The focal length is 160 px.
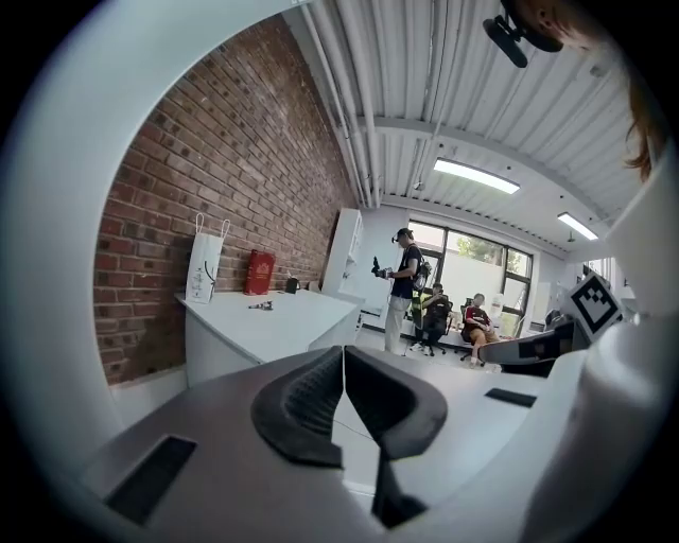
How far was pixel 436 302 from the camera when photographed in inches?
102.25

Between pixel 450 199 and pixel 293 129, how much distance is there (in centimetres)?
305.5

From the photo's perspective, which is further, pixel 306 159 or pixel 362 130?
pixel 362 130

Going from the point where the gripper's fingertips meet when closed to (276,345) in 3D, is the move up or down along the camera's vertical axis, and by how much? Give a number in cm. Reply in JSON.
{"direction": "down", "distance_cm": 17.3}

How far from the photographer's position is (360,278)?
10.198 ft

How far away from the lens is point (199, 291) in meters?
0.513

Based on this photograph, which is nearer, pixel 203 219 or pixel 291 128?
pixel 203 219

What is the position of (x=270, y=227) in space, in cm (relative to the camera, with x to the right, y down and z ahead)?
(-47.4, -29.0, 102.3)

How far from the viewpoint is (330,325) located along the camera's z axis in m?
0.756

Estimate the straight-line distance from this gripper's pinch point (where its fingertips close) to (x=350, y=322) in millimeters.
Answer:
1964

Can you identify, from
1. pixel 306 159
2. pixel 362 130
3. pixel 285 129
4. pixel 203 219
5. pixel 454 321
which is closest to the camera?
pixel 203 219

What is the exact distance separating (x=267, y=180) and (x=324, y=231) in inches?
41.82

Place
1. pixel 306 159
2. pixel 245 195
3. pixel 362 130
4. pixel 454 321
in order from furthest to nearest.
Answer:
pixel 454 321
pixel 362 130
pixel 306 159
pixel 245 195

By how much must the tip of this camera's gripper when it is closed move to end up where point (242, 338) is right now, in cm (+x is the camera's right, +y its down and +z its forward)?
(-29.1, 14.9, 29.4)

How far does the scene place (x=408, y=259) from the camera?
1.786m

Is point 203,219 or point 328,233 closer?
point 203,219

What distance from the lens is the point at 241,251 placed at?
2.739 feet

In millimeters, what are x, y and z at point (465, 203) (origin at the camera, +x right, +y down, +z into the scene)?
(2470, -1315, 2532)

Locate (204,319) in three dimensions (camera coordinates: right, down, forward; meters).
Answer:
(-0.443, 0.164, 0.419)

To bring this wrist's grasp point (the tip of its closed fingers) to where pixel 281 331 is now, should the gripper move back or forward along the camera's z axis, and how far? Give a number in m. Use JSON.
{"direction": "forward", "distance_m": 0.430}

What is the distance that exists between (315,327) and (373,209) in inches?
120.58

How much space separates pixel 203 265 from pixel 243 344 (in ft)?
1.207

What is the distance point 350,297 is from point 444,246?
8.326 feet

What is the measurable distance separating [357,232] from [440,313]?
2.026 m

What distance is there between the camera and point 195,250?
489 mm

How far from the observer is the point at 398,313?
1.802m

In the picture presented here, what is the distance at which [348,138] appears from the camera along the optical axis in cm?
148.6
